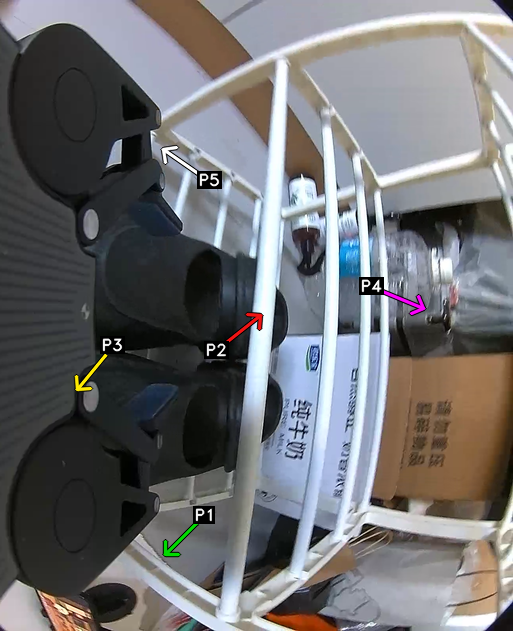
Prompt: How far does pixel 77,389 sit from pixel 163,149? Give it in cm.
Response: 33.7

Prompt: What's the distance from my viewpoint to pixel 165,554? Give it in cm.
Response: 26.1

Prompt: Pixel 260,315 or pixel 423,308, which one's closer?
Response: pixel 260,315

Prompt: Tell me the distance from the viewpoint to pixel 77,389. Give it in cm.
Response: 5.1

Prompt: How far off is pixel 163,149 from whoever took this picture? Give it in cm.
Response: 30.2

